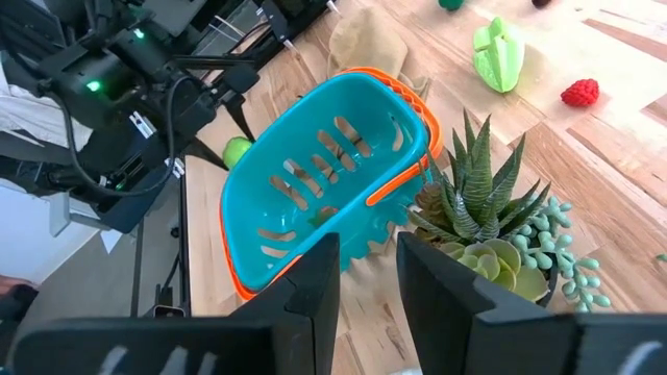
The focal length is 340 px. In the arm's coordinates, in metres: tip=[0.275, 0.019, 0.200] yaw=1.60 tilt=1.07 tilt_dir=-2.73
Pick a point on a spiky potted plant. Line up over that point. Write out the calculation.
Spiky potted plant: at (492, 229)
Spot straight below the gripper: (509, 341)
Offset right in the image ≈ 0.022 m, ignoring height (the point only appears left of the landing spot because of the viewpoint)
Offset up in the image ≈ 0.052 m
Image right, in the arm's axes = (cos(yaw), sin(yaw)) = (cos(1.60), sin(1.60)) = (-0.029, 1.000)
Image up, in the arm's axes = (-sin(yaw), cos(yaw)) = (-1.000, -0.029)
Move = offset right * image right + offset up * image up = 0.022 * (-0.029, 1.000) + 0.052 * (-1.000, -0.029) = (-0.053, 0.020) m
Target = tip + move = (0.275, 0.019) + (-0.053, 0.020) = (0.222, 0.039) m
Length of the move = sqrt((-0.053)^2 + 0.020^2) = 0.057 m
Lined up before moving (within 0.02 m)? 0.057 >= 0.02, so no
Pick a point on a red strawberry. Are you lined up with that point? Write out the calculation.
Red strawberry: at (579, 95)
Spot straight below the gripper: (509, 341)
Offset right in the image ≈ 0.111 m
Offset up in the image ≈ 0.184 m
Image right, in the arm's axes = (cos(yaw), sin(yaw)) = (cos(1.60), sin(1.60)) = (-0.029, 1.000)
Image up, in the arm's axes = (-sin(yaw), cos(yaw)) = (-1.000, -0.029)
Move = offset right * image right + offset up * image up = 0.111 * (-0.029, 1.000) + 0.184 * (-1.000, -0.029) = (-0.187, 0.106) m
Target = tip + move = (0.275, 0.019) + (-0.187, 0.106) = (0.088, 0.125) m
Length of the move = sqrt((-0.187)^2 + 0.106^2) = 0.215 m
Lined up (within 0.02 m)? 0.215 >= 0.02, so no
